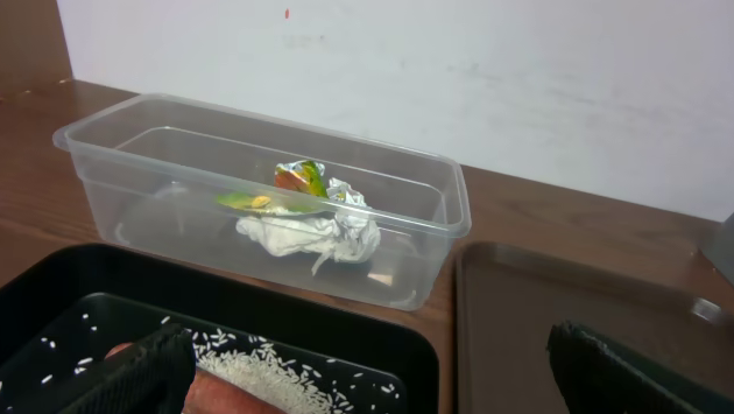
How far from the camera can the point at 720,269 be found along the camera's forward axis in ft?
1.59

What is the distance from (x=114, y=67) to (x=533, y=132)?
67.7 centimetres

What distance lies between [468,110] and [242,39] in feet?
1.17

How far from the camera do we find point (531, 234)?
1.564ft

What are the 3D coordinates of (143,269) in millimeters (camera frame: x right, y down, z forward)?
(-164, 46, 276)

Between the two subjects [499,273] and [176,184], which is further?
[499,273]

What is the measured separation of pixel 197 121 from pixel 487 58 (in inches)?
15.42

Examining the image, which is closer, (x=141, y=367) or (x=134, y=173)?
(x=141, y=367)

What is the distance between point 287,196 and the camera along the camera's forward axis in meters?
0.27

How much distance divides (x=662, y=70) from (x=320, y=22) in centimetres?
47.5

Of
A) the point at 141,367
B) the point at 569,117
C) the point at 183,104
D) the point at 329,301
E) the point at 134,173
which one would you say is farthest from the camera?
the point at 569,117

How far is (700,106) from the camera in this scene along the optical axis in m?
0.52

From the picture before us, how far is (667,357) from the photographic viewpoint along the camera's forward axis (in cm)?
33.7

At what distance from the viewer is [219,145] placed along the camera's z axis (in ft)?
1.31

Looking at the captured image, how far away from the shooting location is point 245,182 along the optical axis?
0.27 m

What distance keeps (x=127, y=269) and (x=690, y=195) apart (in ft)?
2.49

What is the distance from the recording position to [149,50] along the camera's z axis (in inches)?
23.37

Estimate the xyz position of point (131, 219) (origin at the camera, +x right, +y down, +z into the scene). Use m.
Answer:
(-0.195, 0.011, 0.311)

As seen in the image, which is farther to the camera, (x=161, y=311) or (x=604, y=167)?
(x=604, y=167)

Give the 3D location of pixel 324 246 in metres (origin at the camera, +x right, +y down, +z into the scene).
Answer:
(-0.034, 0.032, 0.301)

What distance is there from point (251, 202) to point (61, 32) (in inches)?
22.93

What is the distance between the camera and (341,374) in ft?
0.87

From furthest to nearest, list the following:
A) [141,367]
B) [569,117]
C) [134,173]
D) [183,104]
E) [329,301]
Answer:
[569,117], [183,104], [329,301], [134,173], [141,367]
